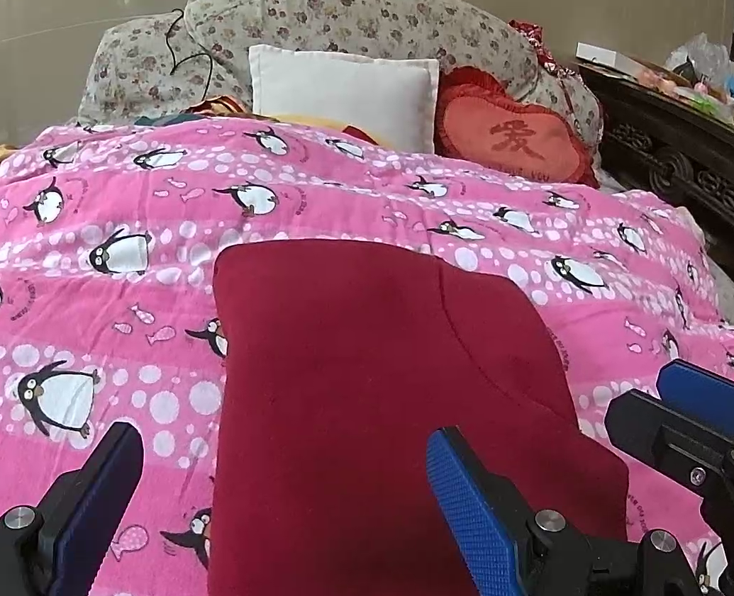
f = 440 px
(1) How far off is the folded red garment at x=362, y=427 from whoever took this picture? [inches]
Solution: That's 6.4 inches.
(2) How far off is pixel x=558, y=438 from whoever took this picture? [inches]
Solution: That's 6.5 inches.
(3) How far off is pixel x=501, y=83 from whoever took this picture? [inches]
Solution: That's 38.1 inches.
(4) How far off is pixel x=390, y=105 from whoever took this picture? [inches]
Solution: That's 32.3 inches.
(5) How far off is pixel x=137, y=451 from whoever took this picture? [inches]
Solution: That's 3.8 inches.
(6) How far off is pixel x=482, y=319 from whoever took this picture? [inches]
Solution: That's 8.9 inches.
